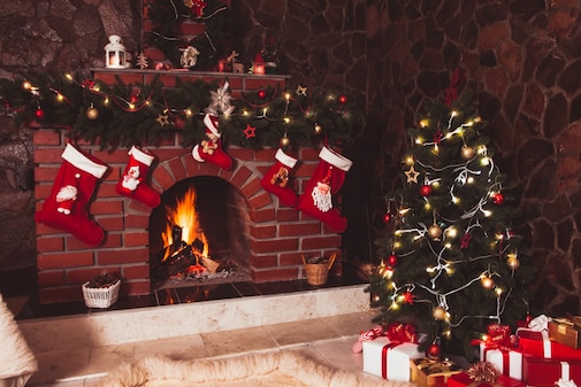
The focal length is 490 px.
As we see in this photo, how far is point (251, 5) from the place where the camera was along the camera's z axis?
409cm

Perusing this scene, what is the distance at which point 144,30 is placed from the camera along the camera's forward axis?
3.53 m

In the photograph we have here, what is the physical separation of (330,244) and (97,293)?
5.17 feet

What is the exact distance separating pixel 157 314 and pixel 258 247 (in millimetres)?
805

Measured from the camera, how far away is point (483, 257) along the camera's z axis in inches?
96.3

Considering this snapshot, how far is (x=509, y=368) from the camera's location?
2.23 metres

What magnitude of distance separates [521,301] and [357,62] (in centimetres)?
265

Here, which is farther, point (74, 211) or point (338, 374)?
point (74, 211)

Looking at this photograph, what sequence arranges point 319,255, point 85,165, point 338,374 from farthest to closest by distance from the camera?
point 319,255 → point 85,165 → point 338,374

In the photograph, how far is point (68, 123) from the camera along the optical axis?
2.64 metres

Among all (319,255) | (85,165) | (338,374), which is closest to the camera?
(338,374)

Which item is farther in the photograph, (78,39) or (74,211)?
(78,39)

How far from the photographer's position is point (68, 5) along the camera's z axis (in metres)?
3.61

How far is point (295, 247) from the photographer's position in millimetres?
3350

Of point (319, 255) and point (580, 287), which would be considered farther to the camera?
point (319, 255)

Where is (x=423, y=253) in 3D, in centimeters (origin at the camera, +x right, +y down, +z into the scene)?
(67, 30, 250)

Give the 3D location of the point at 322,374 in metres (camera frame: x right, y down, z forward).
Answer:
(0.15, 0.86, 2.31)

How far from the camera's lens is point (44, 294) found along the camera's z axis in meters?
2.79

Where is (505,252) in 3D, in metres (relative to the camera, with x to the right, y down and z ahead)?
(1.07, 0.29, 2.48)

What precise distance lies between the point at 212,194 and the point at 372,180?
4.72ft

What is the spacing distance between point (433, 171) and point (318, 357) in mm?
1139

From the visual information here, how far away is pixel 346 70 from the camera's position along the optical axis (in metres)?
4.39

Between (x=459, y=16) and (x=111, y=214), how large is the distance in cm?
262
